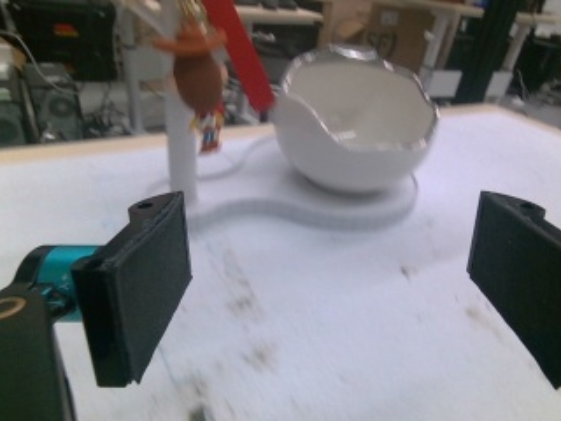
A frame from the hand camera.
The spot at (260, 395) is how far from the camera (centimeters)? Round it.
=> Looks like 18 centimeters.
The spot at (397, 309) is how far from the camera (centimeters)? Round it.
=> Looks like 24 centimeters.
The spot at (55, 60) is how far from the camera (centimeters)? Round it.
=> Looks like 237 centimeters.
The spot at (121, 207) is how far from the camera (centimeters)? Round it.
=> Looks like 30 centimeters.
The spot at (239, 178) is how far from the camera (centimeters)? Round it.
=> Looks like 33 centimeters.
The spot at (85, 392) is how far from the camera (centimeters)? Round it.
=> Looks like 18 centimeters.
